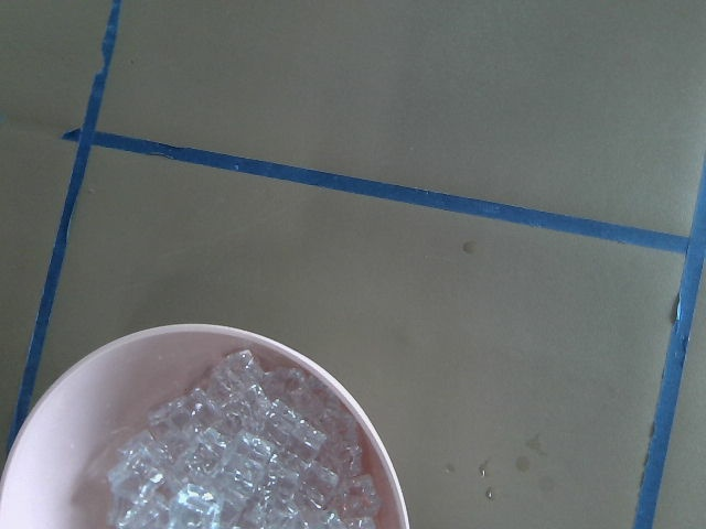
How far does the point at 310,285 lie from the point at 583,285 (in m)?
0.168

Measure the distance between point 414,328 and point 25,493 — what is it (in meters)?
0.227

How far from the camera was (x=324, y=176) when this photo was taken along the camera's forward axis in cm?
33.5

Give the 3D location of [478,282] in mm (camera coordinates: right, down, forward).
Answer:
(77, 12, 317)

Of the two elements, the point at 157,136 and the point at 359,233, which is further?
the point at 157,136

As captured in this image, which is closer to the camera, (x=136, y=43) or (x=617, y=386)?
(x=617, y=386)

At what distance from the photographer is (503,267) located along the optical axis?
0.316m

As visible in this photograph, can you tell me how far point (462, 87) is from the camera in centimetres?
32.6

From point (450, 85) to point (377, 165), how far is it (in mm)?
69

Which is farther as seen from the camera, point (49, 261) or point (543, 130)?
point (49, 261)

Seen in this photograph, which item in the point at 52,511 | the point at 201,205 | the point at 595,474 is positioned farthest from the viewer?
the point at 201,205

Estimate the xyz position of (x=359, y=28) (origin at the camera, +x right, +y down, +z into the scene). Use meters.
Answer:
(0.003, -0.156, 0.337)

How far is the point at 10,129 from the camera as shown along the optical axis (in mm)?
369

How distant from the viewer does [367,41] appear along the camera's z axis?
33.6 cm

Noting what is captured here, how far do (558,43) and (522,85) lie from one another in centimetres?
3.4

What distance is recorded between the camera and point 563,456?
30.4cm

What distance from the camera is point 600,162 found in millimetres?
311

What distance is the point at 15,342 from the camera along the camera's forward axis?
1.177 ft

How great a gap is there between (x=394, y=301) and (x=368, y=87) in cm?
14.1

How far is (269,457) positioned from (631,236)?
0.248m

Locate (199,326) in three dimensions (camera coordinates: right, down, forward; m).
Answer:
(-0.073, 0.030, 0.239)

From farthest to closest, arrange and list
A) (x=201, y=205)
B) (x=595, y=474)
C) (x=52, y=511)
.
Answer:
1. (x=201, y=205)
2. (x=595, y=474)
3. (x=52, y=511)

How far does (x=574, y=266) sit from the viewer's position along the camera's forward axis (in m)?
0.310
